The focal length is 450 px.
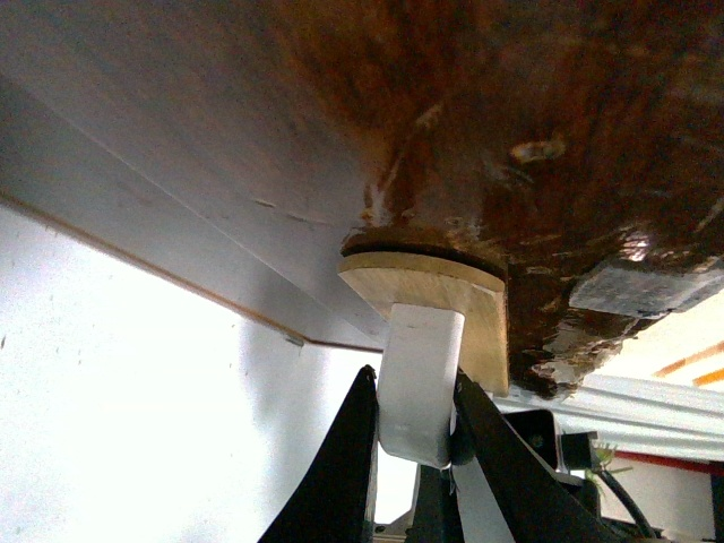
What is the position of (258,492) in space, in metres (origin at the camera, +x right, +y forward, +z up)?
(-0.075, 0.325, -0.155)

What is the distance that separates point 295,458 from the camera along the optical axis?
375 millimetres

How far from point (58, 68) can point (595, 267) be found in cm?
7.0

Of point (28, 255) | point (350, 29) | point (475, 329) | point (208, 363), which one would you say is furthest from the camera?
point (208, 363)

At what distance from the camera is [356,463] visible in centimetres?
7.1

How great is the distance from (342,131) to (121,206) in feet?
0.259

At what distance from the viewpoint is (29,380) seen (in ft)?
0.541

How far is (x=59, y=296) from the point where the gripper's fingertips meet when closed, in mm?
145

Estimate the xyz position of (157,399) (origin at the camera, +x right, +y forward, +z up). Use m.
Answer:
(-0.102, 0.225, -0.061)

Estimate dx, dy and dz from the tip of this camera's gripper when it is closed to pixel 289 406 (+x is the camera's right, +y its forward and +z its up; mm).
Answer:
(-66, 255, -80)

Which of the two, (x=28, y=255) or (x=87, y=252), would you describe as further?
(x=87, y=252)

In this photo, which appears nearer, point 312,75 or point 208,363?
point 312,75

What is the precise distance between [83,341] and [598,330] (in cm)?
18.7

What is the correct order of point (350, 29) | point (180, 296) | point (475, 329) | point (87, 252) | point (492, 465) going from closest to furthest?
point (350, 29), point (492, 465), point (475, 329), point (87, 252), point (180, 296)

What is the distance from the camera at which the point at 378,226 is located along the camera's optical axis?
68 mm

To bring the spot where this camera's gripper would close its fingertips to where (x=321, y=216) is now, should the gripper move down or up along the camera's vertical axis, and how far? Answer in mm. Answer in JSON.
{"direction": "up", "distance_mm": 31}

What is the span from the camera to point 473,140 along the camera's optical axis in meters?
0.041

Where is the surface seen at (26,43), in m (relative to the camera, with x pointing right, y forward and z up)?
(-0.036, 0.048, 0.025)

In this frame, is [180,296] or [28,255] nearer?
[28,255]

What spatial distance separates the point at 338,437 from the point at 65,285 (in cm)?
15.0

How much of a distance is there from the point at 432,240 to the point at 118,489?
0.213 metres

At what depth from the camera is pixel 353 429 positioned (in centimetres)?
7.9

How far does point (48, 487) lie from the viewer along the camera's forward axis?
17.5 cm

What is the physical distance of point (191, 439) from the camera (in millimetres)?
253

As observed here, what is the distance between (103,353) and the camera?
193 mm

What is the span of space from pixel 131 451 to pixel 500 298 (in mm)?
208

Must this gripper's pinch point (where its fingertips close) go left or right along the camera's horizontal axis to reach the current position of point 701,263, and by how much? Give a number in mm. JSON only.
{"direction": "right", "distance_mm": 31}
